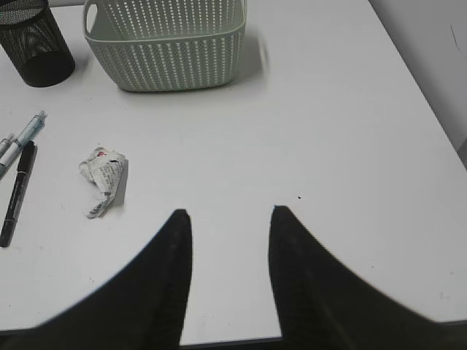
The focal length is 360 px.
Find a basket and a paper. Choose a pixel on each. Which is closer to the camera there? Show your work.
Basket: at (175, 43), depth ≈ 42.0 cm
Paper: at (103, 179), depth ≈ 37.9 cm
Compare the depths: 37.9 < 42.0
Closer: paper
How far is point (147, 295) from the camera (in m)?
0.072
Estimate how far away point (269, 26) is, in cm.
58.0
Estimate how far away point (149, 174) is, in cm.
40.9
